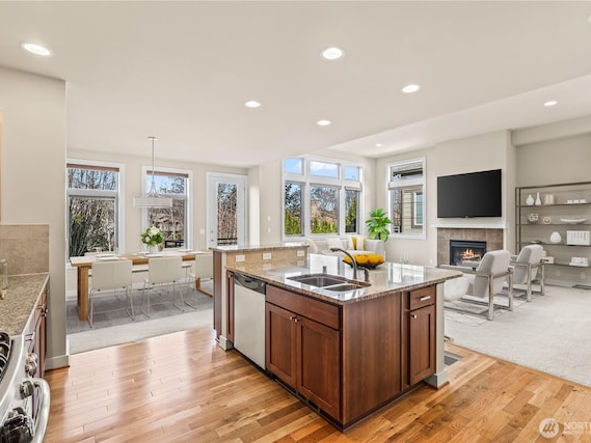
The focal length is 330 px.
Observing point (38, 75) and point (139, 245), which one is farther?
point (139, 245)

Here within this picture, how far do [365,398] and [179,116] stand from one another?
11.9 ft

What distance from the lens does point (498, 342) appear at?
135 inches

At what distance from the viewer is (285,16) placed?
2.02m

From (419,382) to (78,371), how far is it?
289 centimetres

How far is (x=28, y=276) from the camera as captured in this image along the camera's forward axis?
2.73m

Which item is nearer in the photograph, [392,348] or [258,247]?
[392,348]

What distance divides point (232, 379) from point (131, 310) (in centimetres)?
281

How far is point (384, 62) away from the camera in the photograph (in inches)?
102

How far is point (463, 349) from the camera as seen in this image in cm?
328

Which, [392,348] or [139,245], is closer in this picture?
[392,348]

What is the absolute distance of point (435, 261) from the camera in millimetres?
7854

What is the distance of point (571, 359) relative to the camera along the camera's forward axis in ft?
9.84

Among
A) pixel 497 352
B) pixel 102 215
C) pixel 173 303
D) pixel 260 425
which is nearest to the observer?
pixel 260 425

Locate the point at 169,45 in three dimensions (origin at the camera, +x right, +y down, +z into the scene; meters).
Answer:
(-0.90, -1.27, 2.36)

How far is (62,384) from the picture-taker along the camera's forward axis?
8.74 feet

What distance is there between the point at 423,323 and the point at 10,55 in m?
3.71

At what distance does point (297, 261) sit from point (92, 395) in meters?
2.13

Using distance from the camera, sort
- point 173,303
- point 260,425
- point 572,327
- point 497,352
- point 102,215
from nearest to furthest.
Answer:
1. point 260,425
2. point 497,352
3. point 572,327
4. point 173,303
5. point 102,215

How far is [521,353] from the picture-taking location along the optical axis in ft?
10.4

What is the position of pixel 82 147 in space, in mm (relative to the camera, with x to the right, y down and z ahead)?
(-3721, -1290, 5773)

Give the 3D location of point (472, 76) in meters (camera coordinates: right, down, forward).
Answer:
(1.54, -1.27, 2.81)

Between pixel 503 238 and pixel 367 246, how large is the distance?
3.08 meters
